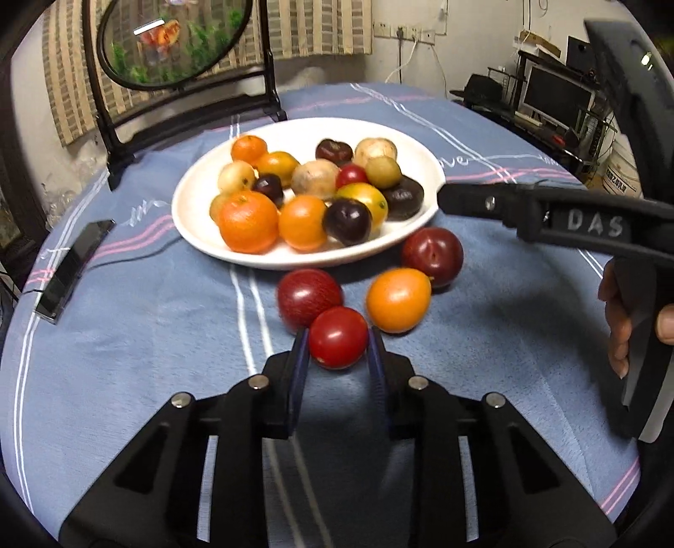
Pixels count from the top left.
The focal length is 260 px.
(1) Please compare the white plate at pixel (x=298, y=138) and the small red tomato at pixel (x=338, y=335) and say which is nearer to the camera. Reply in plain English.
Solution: Of the white plate at pixel (x=298, y=138) and the small red tomato at pixel (x=338, y=335), nearest the camera position is the small red tomato.
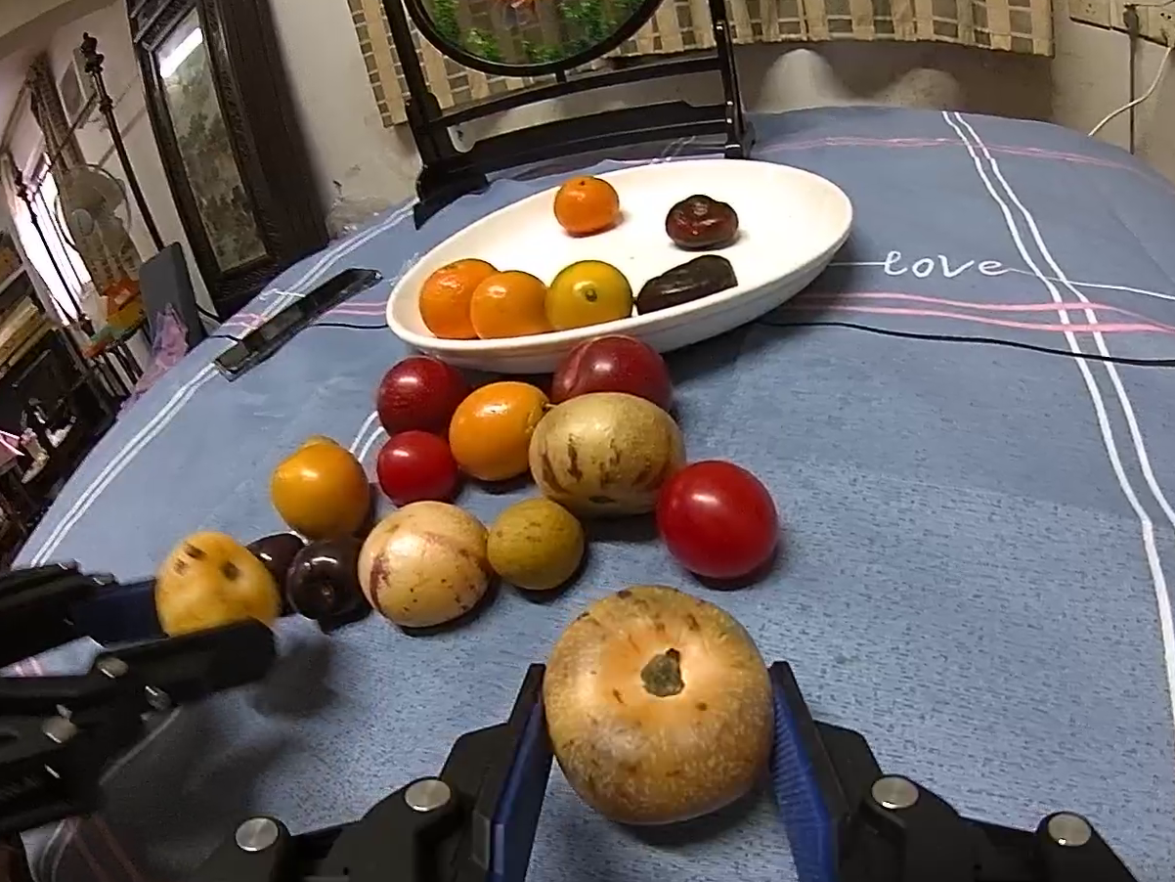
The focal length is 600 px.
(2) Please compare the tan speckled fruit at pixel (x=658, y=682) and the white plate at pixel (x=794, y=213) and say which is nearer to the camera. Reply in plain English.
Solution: Of the tan speckled fruit at pixel (x=658, y=682) and the white plate at pixel (x=794, y=213), nearest the camera position is the tan speckled fruit.
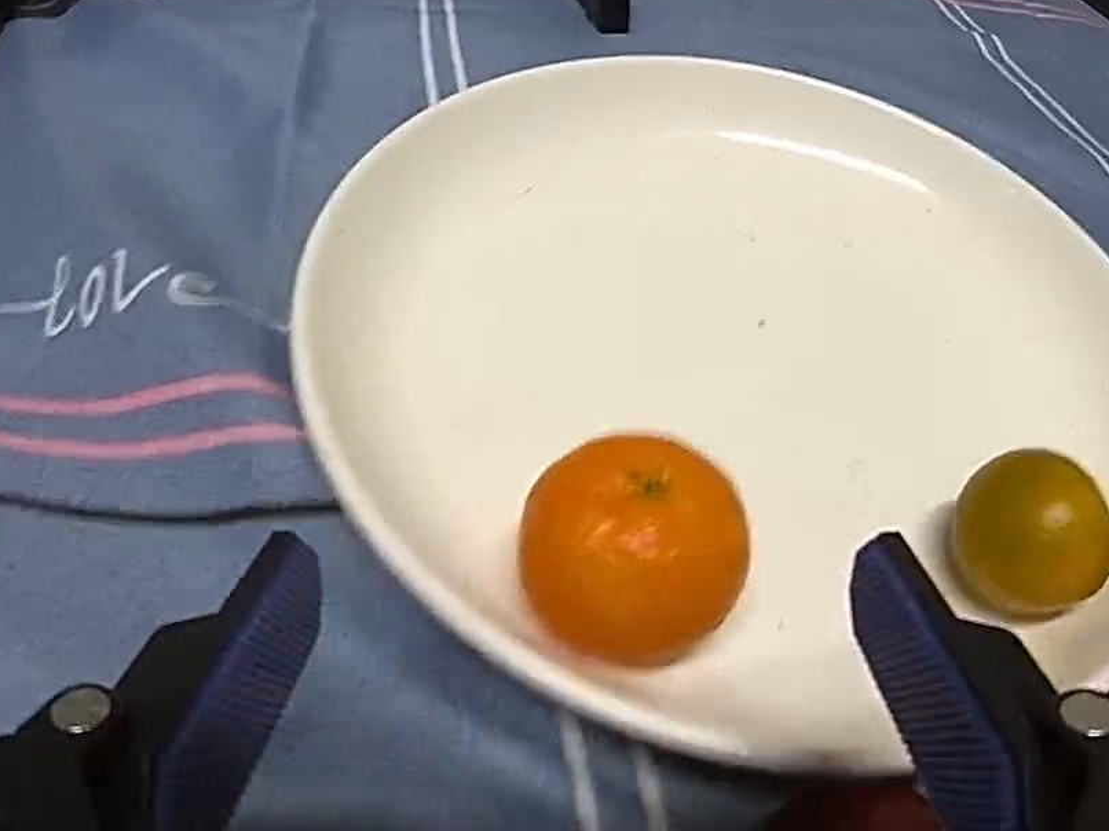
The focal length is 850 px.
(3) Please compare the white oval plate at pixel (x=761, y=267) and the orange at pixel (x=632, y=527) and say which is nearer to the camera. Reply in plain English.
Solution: Of the white oval plate at pixel (x=761, y=267) and the orange at pixel (x=632, y=527), nearest the camera position is the orange.
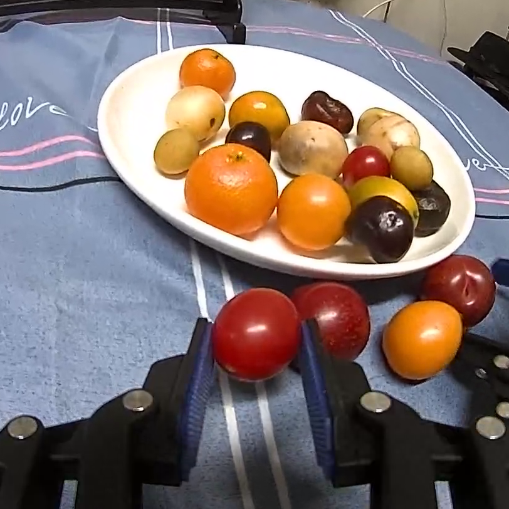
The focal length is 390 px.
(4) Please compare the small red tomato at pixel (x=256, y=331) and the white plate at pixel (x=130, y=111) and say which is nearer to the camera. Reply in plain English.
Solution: Of the small red tomato at pixel (x=256, y=331) and the white plate at pixel (x=130, y=111), nearest the camera position is the small red tomato.
